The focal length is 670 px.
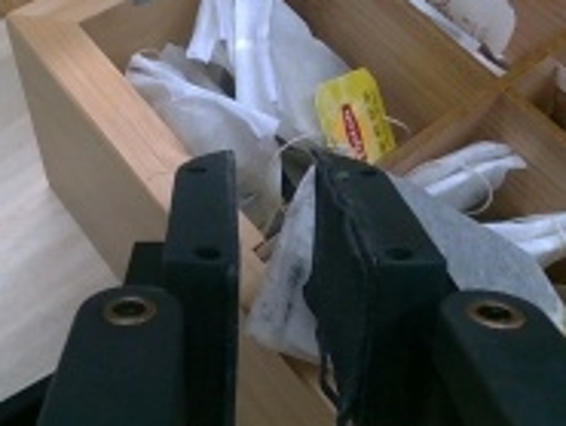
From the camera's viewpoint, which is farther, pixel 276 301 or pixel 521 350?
pixel 276 301

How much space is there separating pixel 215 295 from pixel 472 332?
27 millimetres

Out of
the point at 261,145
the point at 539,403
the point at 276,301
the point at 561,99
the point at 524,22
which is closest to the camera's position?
the point at 539,403

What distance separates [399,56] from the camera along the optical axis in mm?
169

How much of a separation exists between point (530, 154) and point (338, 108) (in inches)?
1.74

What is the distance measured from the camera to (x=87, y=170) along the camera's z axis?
6.20 inches

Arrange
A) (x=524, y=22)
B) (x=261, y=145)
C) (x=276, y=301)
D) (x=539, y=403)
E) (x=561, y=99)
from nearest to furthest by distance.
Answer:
(x=539, y=403) < (x=276, y=301) < (x=261, y=145) < (x=561, y=99) < (x=524, y=22)

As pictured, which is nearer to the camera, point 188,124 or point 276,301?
point 276,301

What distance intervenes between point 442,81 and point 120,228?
8.6cm

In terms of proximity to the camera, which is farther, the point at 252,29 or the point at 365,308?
the point at 252,29

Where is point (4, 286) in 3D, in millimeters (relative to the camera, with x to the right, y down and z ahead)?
(-82, 22, 189)

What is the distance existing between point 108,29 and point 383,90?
0.240ft

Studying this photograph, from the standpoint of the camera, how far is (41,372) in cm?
17.9

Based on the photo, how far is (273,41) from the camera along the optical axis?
0.497 ft

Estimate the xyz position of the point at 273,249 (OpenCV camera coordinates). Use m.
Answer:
(-0.002, 0.006, 0.103)

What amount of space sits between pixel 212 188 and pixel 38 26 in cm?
7.9

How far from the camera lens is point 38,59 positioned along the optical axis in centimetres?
14.1

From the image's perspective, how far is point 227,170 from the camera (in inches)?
3.77

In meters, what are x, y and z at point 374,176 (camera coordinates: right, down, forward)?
(0.013, -0.005, 0.096)

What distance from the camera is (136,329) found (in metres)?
0.066

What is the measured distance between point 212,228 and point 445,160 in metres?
0.081

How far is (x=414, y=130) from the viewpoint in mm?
177

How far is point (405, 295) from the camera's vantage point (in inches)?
3.04
